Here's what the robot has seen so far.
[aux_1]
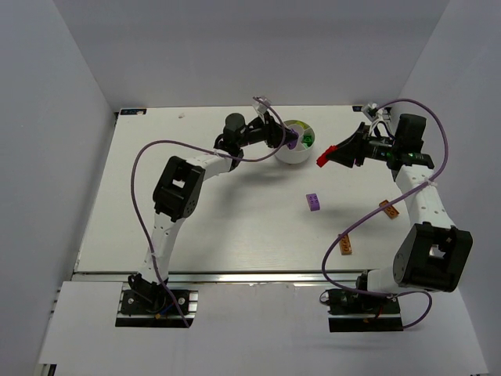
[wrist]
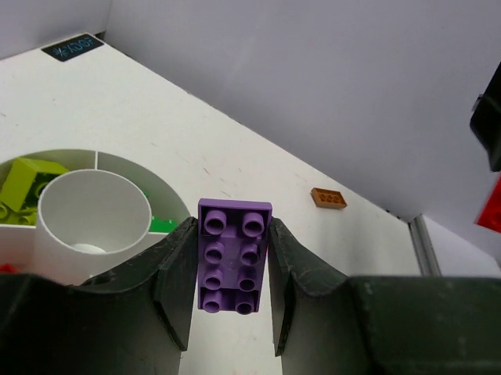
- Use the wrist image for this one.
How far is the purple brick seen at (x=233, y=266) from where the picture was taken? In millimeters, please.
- 143 millimetres
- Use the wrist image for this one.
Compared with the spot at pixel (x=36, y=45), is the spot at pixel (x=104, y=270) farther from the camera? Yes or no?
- no
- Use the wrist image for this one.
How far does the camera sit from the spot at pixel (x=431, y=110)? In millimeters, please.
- 540 millimetres
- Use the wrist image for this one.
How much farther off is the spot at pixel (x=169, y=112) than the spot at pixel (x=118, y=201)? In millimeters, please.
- 272 millimetres
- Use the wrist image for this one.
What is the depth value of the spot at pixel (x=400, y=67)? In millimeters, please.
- 508 millimetres
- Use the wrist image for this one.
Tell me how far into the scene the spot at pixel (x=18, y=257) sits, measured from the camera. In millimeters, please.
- 182 millimetres
